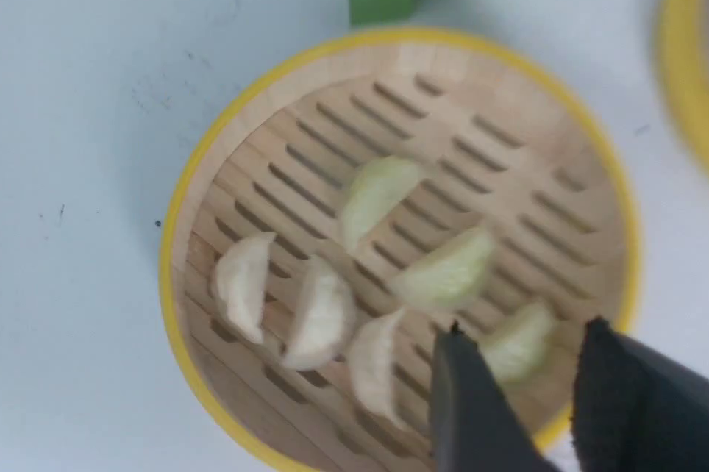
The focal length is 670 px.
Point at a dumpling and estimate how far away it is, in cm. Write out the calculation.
Location: (326, 311)
Edge pixels: (311, 368), (336, 272)
Apparent size = √((336 − 311)² + (368 − 272)²) = 99 px
Physical size ≈ 4.8 cm
Distance = focal length × physical size ÷ apparent size = 670 × 4.8 ÷ 99 = 32.5 cm
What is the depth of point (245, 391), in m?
0.330
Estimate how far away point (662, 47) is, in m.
0.358
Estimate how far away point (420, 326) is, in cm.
32.2
